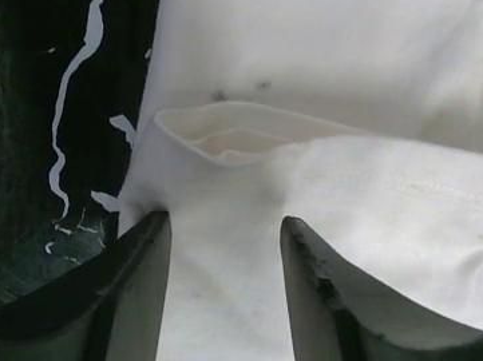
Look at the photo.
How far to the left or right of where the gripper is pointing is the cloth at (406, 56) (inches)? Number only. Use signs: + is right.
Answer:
2.1
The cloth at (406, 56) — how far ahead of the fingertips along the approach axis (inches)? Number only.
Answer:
1.6
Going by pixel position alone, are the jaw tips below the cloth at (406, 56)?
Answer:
yes
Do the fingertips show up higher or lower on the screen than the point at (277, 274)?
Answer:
higher
